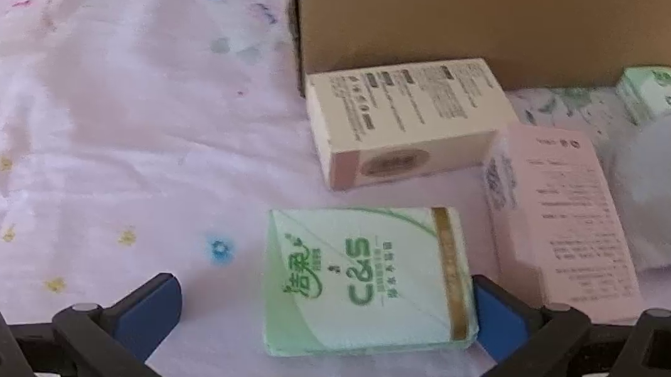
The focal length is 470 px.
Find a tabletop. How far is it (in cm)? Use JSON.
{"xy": [76, 99], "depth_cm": 20.7}
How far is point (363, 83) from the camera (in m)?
0.178
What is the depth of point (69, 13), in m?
0.252
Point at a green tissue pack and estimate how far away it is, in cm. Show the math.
Position in the image: (368, 281)
Edge pixels: (264, 284), (469, 275)
Span in the image = √((469 − 264)² + (284 − 275)²) = 205 px
Real span ≈ 6.2 cm
Distance from the camera = focal length × real span ÷ span in the image = 470 × 6.2 ÷ 205 = 14.2 cm
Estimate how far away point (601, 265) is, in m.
0.128
